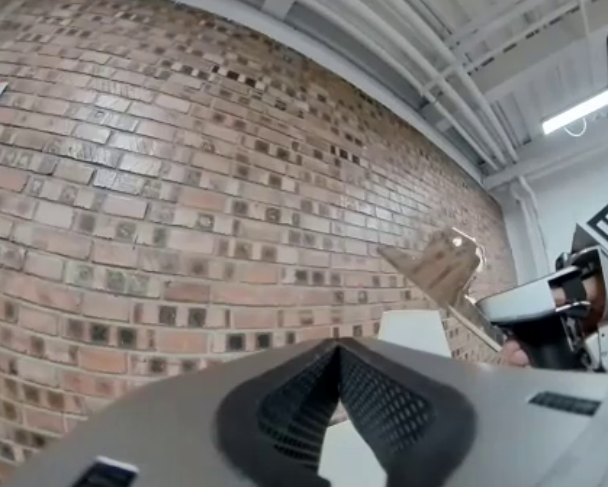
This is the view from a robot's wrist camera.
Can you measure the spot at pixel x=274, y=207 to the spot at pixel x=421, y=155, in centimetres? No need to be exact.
115 cm
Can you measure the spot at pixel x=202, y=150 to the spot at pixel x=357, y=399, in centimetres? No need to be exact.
68 cm
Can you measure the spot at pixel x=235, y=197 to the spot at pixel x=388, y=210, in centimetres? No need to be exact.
65 cm
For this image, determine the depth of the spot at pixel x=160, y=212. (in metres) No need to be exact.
Its depth is about 0.50 m.
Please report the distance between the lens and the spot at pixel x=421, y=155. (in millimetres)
Roughly 1251 mm from the viewpoint.
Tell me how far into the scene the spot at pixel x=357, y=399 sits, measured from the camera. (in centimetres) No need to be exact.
Roughly 9 cm.
